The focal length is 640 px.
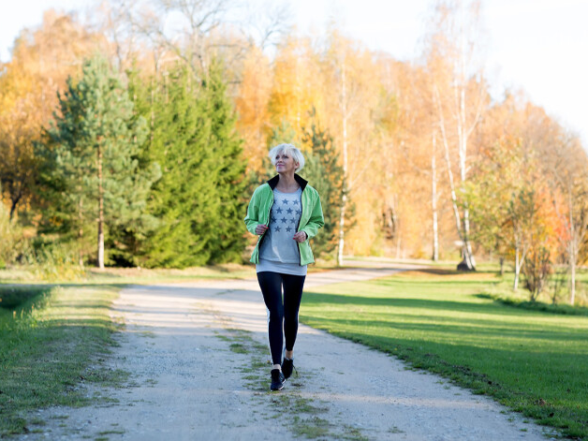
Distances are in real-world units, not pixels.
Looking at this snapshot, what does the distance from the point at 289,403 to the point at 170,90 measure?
30.6 meters

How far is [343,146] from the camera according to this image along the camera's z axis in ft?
155

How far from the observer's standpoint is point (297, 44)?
47.0 m

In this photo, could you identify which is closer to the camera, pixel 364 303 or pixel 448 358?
pixel 448 358

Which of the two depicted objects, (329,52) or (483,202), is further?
(329,52)

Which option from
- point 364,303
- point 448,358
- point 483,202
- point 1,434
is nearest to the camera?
point 1,434

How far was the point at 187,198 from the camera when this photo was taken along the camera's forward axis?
109 ft

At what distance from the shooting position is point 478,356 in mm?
9587

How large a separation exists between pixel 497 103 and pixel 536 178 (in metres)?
38.9

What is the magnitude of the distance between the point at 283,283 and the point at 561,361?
205 inches

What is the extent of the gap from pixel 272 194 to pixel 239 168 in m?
31.1

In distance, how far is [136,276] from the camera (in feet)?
92.2

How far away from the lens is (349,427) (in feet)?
16.3

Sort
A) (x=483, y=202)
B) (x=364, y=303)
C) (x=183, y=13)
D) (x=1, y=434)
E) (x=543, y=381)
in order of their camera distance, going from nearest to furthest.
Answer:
(x=1, y=434) < (x=543, y=381) < (x=364, y=303) < (x=483, y=202) < (x=183, y=13)

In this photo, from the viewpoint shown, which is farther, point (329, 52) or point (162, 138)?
point (329, 52)

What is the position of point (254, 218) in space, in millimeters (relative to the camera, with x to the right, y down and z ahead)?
(-411, -19, 6633)

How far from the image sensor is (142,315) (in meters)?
13.5

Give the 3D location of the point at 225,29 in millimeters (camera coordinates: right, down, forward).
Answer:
(-5513, -15298, 51454)

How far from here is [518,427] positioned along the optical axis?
17.2 feet

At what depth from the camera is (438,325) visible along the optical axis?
567 inches

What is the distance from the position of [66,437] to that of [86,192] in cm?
2527

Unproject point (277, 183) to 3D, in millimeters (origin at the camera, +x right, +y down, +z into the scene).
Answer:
(-171, -381, 6710)

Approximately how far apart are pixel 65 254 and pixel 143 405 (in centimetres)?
2300
